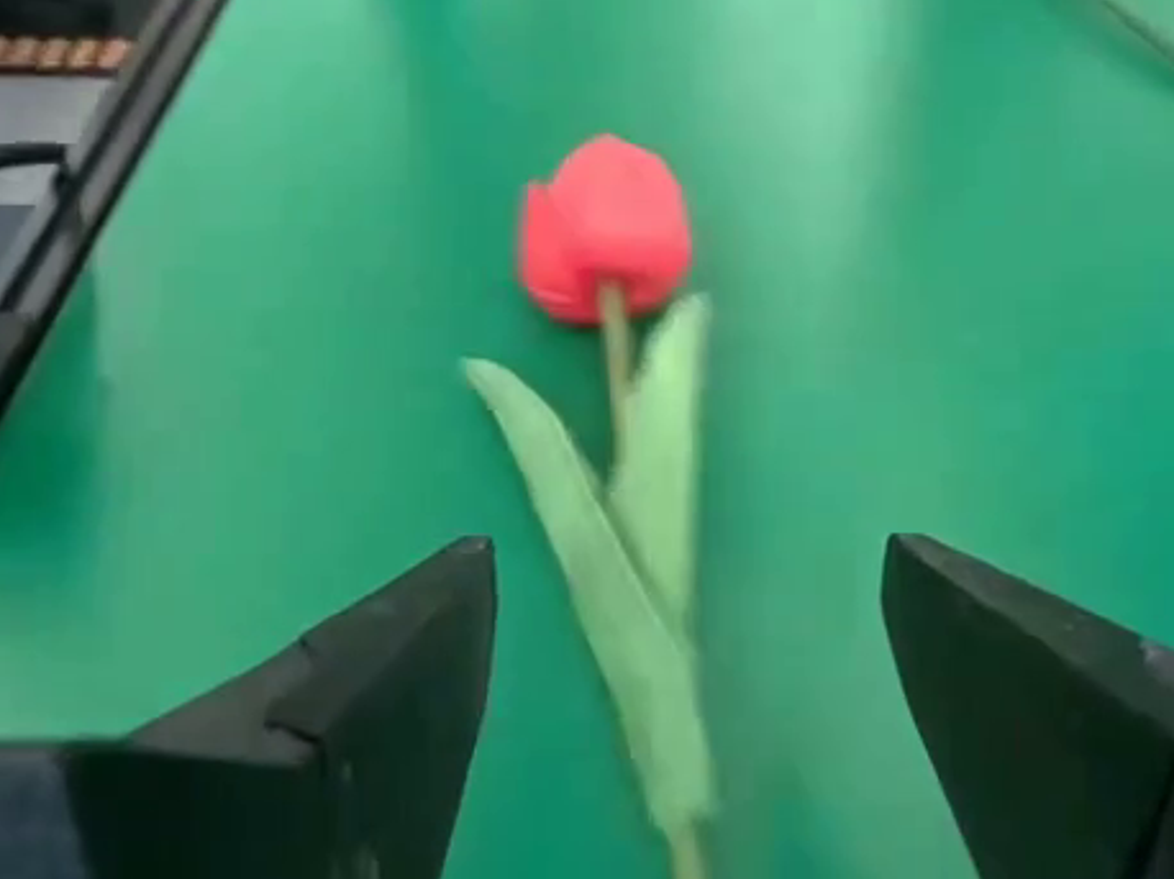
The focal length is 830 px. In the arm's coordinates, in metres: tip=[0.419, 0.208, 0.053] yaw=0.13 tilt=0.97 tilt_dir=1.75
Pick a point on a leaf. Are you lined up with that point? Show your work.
Leaf: at (642, 649)
Where the gripper would land if lowered straight down: (685, 693)
Offset right in the image ≈ -0.008 m
Offset up in the image ≈ 0.008 m
Image right, in the arm's axes = (cos(yaw), sin(yaw)) = (cos(0.13), sin(0.13)) = (0.992, 0.130)
Image up, in the arm's axes = (-sin(yaw), cos(yaw)) = (-0.130, 0.992)
Move = offset right × image right + offset up × image up = -0.008 × (0.992, 0.130) + 0.008 × (-0.130, 0.992) = (-0.009, 0.007) m
Goal = tip + move = (0.419, 0.208) + (-0.009, 0.007) = (0.410, 0.215) m
Distance to move = √((-0.009)² + 0.007²) = 0.011 m
Lined up (within 0.02 m)? 0.011 < 0.02, so yes
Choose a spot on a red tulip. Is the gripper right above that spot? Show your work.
Red tulip: at (606, 224)
Where the gripper would land if lowered straight down: (685, 693)
Offset right in the image ≈ -0.012 m
Offset up in the image ≈ 0.091 m
Image right, in the arm's axes = (cos(yaw), sin(yaw)) = (cos(0.13), sin(0.13)) = (0.992, 0.130)
Image up, in the arm's axes = (-sin(yaw), cos(yaw)) = (-0.130, 0.992)
Move = offset right × image right + offset up × image up = -0.012 × (0.992, 0.130) + 0.091 × (-0.130, 0.992) = (-0.024, 0.089) m
Goal = tip + move = (0.419, 0.208) + (-0.024, 0.089) = (0.395, 0.297) m
Distance to move = √((-0.024)² + 0.089²) = 0.092 m
Lined up (within 0.02 m)? 0.092 ≥ 0.02, so no
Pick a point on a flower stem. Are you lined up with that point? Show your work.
Flower stem: at (613, 301)
Where the gripper would land if lowered straight down: (685, 693)
Offset right in the image ≈ -0.011 m
Offset up in the image ≈ 0.082 m
Image right, in the arm's axes = (cos(yaw), sin(yaw)) = (cos(0.13), sin(0.13)) = (0.992, 0.130)
Image up, in the arm's axes = (-sin(yaw), cos(yaw)) = (-0.130, 0.992)
Move = offset right × image right + offset up × image up = -0.011 × (0.992, 0.130) + 0.082 × (-0.130, 0.992) = (-0.022, 0.080) m
Goal = tip + move = (0.419, 0.208) + (-0.022, 0.080) = (0.397, 0.288) m
Distance to move = √((-0.022)² + 0.080²) = 0.083 m
Lined up (within 0.02 m)? 0.083 ≥ 0.02, so no
